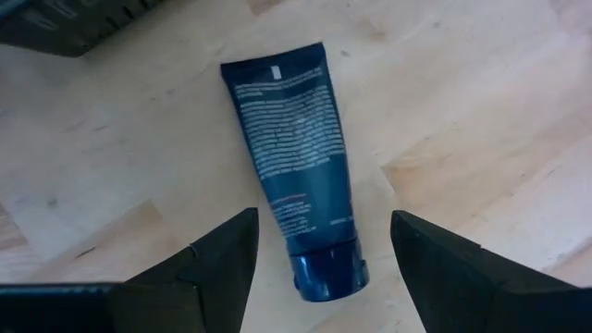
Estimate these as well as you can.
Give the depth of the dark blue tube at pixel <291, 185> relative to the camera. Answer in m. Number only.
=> 0.114
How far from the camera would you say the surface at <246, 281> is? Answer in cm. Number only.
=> 9.0
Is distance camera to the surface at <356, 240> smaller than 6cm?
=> no
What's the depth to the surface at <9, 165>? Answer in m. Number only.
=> 0.117
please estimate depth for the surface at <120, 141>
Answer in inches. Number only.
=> 4.8
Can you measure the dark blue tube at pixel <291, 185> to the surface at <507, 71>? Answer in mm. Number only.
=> 125
